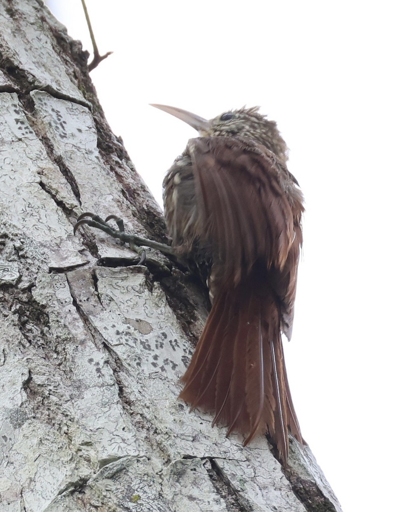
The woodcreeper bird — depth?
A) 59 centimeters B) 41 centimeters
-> B
